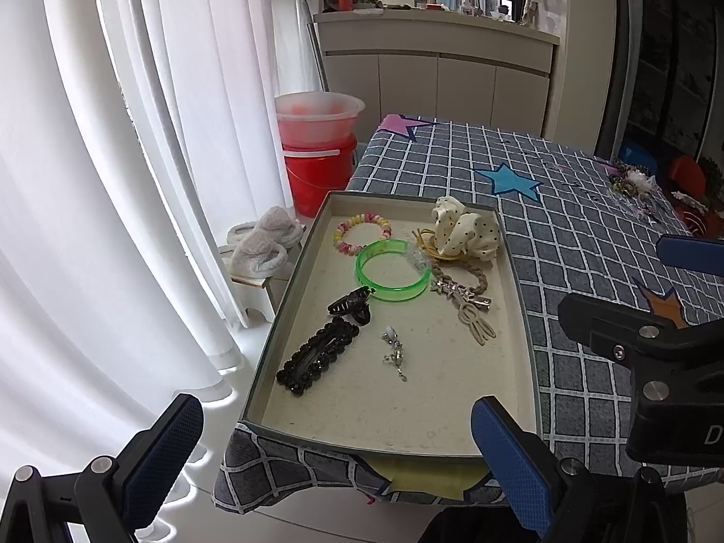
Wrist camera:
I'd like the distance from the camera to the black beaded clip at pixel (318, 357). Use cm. 25.9 cm
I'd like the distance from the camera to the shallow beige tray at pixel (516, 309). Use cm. 26.0 cm
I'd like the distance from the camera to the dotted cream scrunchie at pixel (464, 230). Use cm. 29.0 cm
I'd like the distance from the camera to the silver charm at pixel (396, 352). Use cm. 26.1 cm
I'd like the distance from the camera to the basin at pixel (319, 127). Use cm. 101.5 cm
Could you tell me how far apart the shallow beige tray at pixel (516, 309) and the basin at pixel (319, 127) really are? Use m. 1.011 m
